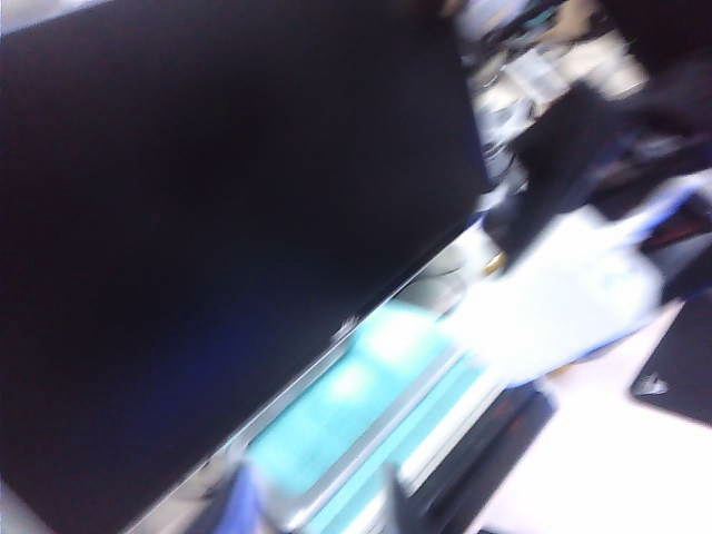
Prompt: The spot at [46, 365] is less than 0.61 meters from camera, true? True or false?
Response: True.

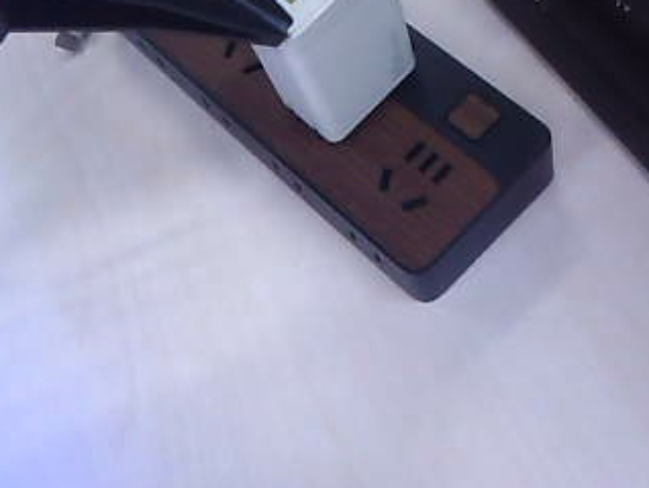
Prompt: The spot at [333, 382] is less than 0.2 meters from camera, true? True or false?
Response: False.

